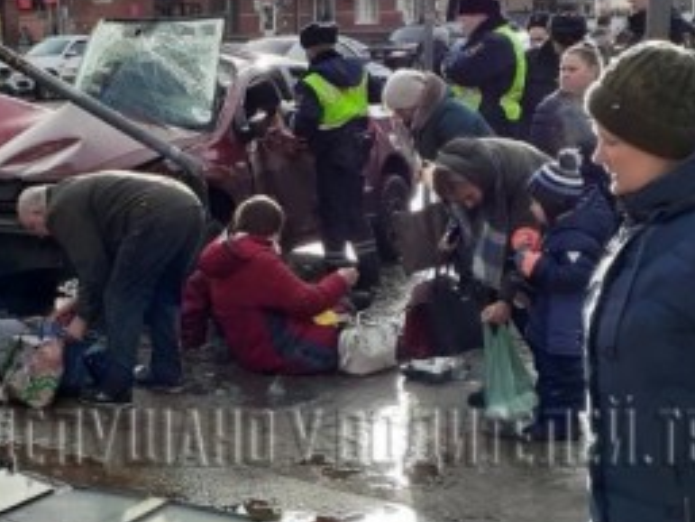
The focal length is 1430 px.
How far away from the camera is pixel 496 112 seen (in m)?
9.53

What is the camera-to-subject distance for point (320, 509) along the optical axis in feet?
17.6

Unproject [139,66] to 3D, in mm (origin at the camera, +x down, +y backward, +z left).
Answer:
(-1284, -9389, 1372)

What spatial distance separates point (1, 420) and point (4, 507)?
4.08ft

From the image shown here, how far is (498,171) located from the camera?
6.35 meters

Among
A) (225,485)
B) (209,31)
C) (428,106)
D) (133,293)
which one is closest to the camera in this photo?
(225,485)

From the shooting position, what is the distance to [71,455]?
6.05m

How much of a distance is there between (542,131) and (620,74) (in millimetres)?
5464

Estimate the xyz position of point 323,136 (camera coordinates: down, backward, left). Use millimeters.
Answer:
(-773, -8987, 158)

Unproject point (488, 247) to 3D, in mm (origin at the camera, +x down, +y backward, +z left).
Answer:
(-57, -6420, -610)

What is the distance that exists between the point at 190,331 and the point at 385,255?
3.15m

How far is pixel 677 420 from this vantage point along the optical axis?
8.58 ft

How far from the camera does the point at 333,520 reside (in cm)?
525

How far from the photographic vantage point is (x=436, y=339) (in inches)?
287

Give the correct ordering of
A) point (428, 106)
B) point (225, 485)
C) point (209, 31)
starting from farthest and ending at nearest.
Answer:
point (209, 31), point (428, 106), point (225, 485)

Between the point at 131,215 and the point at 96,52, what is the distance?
3.36 meters

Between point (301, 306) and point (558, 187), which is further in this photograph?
point (301, 306)

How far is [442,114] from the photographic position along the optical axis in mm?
8226

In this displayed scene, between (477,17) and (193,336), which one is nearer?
(193,336)

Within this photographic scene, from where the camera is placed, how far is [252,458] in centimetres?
602

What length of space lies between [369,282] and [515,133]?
54.0 inches

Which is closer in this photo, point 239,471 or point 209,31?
point 239,471

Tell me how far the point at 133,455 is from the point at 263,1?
165 ft
